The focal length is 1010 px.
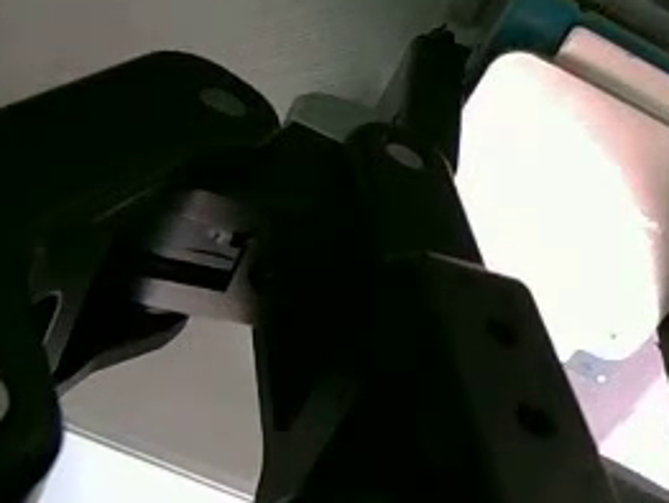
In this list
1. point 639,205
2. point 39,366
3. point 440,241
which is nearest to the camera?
point 39,366

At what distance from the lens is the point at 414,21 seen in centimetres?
15.9

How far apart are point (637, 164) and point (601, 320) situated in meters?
0.026

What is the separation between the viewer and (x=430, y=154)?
11.7 cm

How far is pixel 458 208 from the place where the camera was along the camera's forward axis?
0.109m

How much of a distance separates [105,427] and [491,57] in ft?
0.397

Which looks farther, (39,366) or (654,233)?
(654,233)

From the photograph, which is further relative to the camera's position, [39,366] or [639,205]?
[639,205]

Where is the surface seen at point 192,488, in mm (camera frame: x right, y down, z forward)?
(-30, 52, 229)

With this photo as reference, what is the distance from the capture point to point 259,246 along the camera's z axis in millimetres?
110

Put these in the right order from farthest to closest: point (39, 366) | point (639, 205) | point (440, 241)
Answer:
point (639, 205) > point (440, 241) > point (39, 366)

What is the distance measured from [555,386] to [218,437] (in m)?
0.140

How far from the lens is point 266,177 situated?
0.110 m

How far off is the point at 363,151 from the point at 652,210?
5.4cm

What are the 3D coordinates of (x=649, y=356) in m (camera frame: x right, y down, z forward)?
(0.060, 0.020, 0.187)

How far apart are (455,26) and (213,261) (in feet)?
0.204

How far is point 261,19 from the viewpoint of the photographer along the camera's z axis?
16.4 centimetres

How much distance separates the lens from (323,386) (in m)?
0.103

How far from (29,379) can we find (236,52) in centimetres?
10.3

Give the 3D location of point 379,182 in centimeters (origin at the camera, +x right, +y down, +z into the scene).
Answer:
(0.5, -0.7, 10.8)

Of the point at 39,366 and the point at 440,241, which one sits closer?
the point at 39,366

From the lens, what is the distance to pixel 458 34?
15.0 cm

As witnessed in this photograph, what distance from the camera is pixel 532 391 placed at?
0.083 metres
